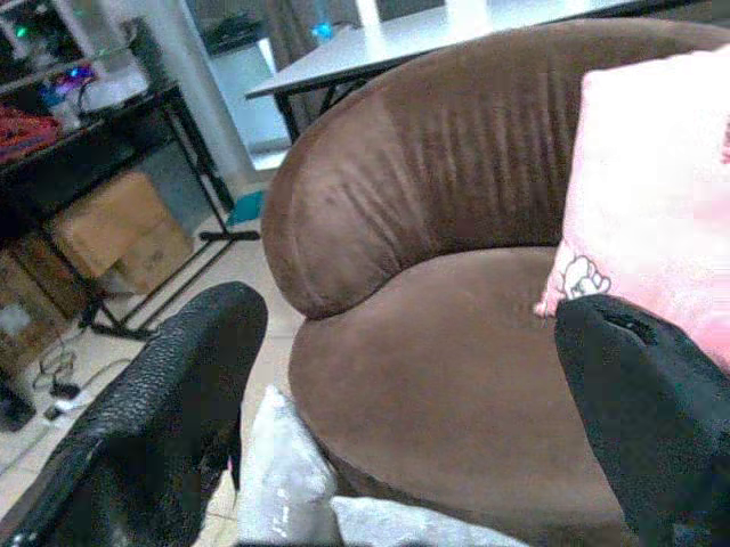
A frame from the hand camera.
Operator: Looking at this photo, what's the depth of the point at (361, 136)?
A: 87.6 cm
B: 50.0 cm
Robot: A
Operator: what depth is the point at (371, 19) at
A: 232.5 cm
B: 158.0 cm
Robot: B
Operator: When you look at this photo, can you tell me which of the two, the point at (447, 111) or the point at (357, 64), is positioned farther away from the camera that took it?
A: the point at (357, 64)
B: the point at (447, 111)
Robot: A
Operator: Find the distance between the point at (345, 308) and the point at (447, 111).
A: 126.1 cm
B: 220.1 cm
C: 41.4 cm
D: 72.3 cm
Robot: C
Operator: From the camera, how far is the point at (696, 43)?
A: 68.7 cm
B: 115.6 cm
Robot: A
